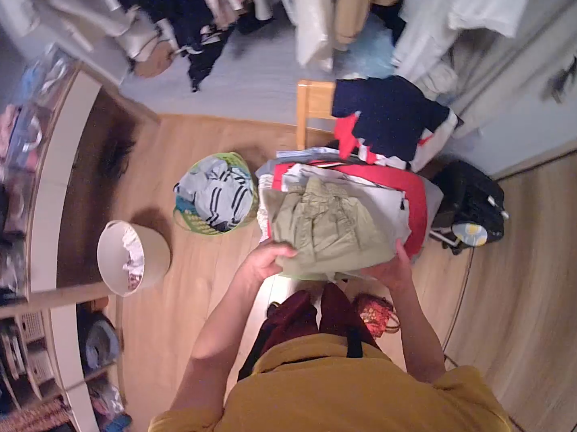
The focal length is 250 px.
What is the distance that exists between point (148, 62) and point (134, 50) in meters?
0.10

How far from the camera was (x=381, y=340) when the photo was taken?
3.781 ft

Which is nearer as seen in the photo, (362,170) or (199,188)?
(362,170)

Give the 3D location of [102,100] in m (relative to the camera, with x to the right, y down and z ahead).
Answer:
(-1.068, -0.668, 1.000)

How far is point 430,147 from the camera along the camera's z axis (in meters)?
0.56

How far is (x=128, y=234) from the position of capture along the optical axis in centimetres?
119.8

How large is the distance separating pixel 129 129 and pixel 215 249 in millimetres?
959

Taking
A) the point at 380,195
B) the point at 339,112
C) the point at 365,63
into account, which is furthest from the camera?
the point at 365,63

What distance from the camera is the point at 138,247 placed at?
1.23m

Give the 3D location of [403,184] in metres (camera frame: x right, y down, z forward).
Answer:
(0.338, -0.092, 0.665)

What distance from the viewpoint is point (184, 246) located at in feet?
4.41

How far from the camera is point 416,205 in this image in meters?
0.65

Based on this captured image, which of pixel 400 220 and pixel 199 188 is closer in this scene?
pixel 400 220

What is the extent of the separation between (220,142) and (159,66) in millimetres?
586

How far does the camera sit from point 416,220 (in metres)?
0.65

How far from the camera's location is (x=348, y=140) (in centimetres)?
66.4

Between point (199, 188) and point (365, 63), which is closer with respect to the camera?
point (365, 63)

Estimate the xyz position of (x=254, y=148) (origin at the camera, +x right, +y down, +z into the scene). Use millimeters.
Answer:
(-191, -379, 1341)

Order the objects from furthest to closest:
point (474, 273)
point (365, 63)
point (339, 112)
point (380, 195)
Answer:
1. point (474, 273)
2. point (365, 63)
3. point (380, 195)
4. point (339, 112)

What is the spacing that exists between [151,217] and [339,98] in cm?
134.1

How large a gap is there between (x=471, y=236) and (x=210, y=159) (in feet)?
3.92

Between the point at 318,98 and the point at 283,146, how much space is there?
31.35 inches

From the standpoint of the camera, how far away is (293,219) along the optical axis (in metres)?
0.48
